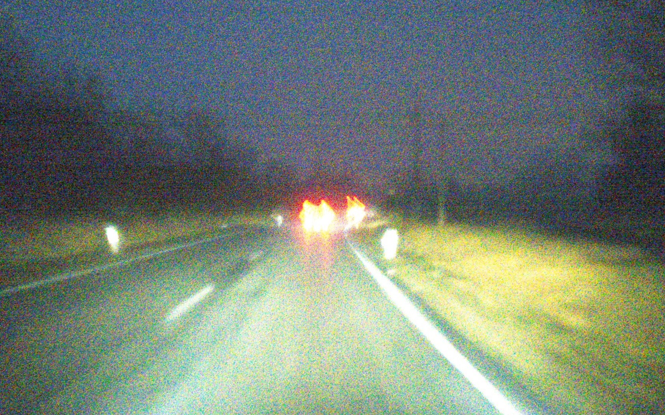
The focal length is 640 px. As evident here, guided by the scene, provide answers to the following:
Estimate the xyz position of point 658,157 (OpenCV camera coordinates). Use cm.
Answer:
(1462, -215, 2882)

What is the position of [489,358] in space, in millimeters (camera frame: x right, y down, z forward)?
(1715, 1574, 6982)

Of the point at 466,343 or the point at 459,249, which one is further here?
the point at 459,249

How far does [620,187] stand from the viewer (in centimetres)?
3133

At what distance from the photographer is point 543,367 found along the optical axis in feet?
20.8

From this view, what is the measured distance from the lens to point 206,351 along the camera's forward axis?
6916 millimetres

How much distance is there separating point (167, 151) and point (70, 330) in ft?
130

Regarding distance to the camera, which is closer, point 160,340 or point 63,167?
point 160,340

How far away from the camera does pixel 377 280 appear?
48.0 ft

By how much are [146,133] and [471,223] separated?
27.5 meters

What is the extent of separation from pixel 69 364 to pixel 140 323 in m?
2.38

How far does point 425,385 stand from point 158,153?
4319 centimetres

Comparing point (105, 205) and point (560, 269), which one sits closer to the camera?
point (560, 269)

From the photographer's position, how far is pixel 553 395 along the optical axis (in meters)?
5.56

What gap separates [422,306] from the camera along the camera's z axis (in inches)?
409

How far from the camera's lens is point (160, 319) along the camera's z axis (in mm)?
9047

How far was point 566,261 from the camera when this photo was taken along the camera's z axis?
44.7 feet

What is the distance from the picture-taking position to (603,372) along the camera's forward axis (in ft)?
20.9

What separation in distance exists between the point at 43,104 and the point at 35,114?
2.40 m

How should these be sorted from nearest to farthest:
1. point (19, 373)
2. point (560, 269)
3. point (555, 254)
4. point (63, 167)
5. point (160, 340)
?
1. point (19, 373)
2. point (160, 340)
3. point (560, 269)
4. point (555, 254)
5. point (63, 167)

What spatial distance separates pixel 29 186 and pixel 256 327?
2011 centimetres

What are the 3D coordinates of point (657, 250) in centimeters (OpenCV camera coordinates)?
(695, 89, 1374)

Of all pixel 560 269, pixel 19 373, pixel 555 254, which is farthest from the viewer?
pixel 555 254
